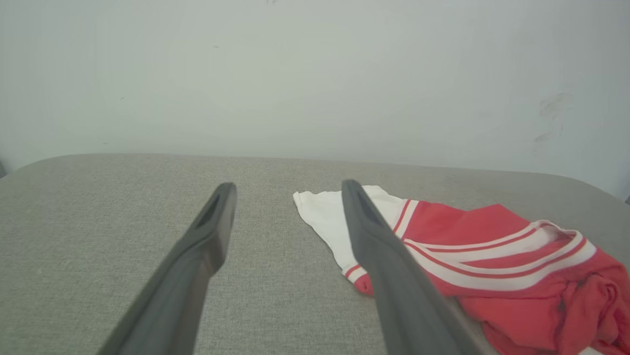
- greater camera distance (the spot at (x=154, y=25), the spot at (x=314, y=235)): The spot at (x=154, y=25)
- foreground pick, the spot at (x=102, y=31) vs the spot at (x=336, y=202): The spot at (x=336, y=202)
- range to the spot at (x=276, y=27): 515 mm
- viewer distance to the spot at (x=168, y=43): 502 mm
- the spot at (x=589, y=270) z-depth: 205 mm
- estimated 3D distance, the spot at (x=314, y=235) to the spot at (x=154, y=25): 508 mm
